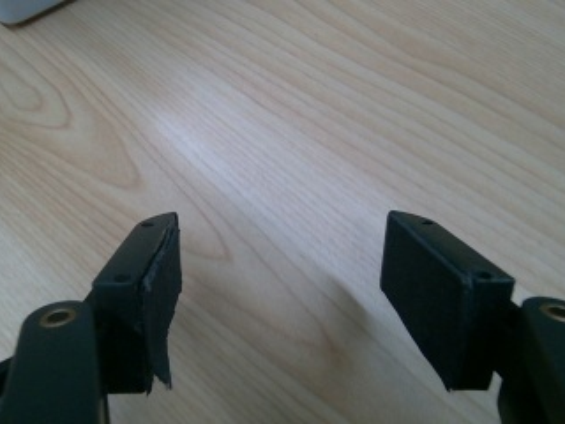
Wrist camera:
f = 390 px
- Where along the depth axis is pixel (145,94), counting from the camera? Roughly is fine.
- 141 mm
- How much is the distance from pixel (145,94) to pixel (481,394)? Roughly is fine.
- 143 mm
- the depth at pixel (165,394)? Roughly is fine.
- 99 mm
- Give the depth of pixel (551,219) relative to the camera. Roughly is fine.
- 142 mm
- Checking: how far is pixel (126,158) from pixel (165,394)? Roughly is fine.
- 76 mm
